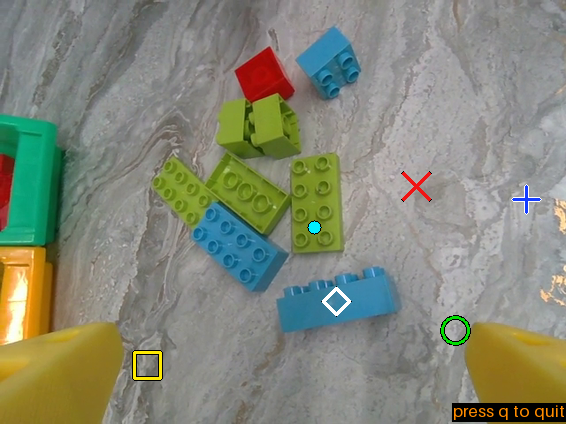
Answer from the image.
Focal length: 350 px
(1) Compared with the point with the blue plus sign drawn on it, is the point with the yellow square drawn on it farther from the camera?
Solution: yes
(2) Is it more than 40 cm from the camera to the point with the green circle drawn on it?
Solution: no
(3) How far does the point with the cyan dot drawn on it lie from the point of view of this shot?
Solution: 21.9 cm
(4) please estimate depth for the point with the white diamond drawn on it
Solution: 18.3 cm
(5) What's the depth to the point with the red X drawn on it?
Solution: 20.9 cm
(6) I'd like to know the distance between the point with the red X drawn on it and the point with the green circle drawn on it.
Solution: 8.4 cm
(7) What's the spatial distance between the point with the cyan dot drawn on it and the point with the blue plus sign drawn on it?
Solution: 11.7 cm
